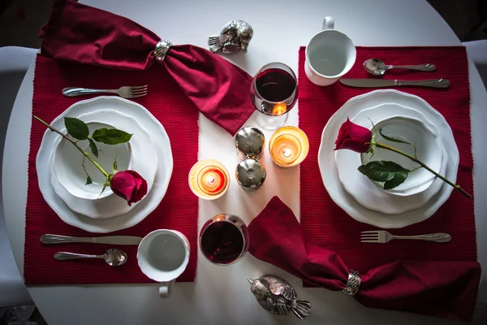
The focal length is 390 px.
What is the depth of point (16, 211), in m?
0.803
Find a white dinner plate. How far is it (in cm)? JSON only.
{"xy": [331, 166], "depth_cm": 76.4}
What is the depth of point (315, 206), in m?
0.793
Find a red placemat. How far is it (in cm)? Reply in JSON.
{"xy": [446, 217], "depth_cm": 78.2}
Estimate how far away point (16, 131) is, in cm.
82.0
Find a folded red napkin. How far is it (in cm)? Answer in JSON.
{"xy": [378, 281], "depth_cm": 74.8}
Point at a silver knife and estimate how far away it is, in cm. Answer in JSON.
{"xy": [394, 83], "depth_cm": 80.4}
